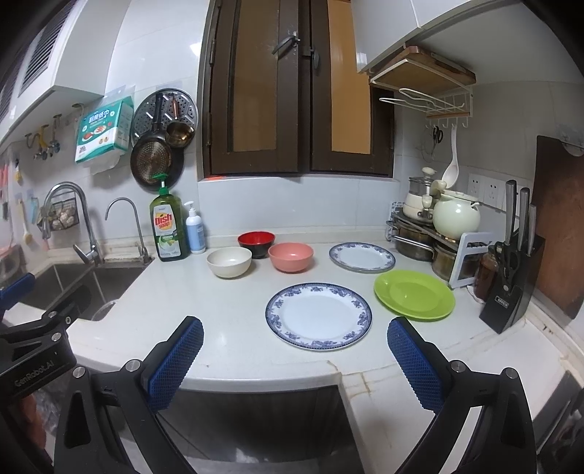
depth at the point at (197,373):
12 in
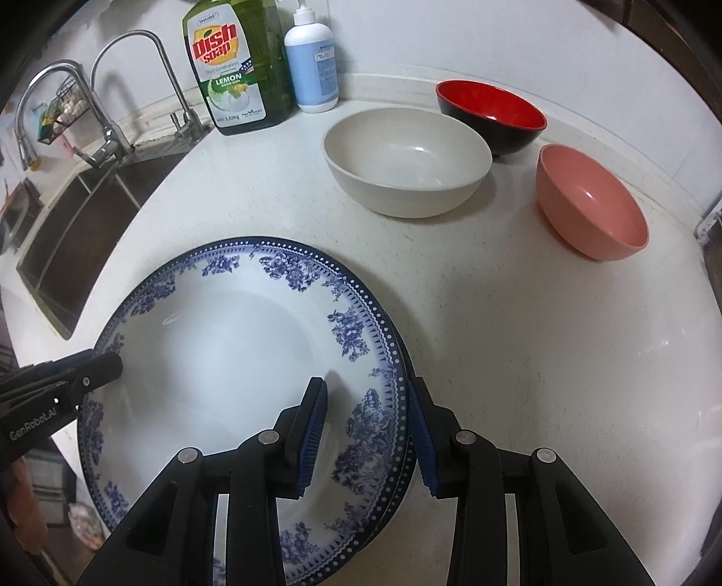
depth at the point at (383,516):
3 in
